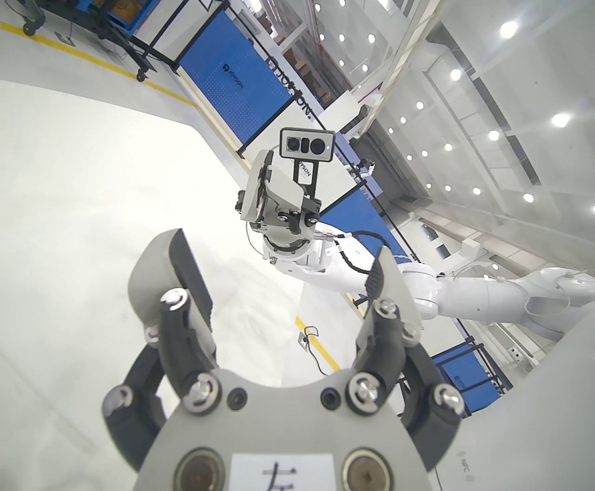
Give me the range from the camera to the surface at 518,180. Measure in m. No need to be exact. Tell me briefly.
In this image, the depth of the surface at 518,180 is roughly 3.83 m.

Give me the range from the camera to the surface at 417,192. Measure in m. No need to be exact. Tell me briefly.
In this image, the depth of the surface at 417,192 is roughly 6.46 m.

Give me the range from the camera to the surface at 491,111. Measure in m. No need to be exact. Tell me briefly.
In this image, the depth of the surface at 491,111 is roughly 3.54 m.

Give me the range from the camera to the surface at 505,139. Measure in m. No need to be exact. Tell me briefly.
In this image, the depth of the surface at 505,139 is roughly 3.58 m.

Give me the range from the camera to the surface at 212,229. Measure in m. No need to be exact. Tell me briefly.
In this image, the depth of the surface at 212,229 is roughly 0.45 m.

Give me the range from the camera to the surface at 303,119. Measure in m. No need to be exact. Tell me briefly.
In this image, the depth of the surface at 303,119 is roughly 2.77 m.

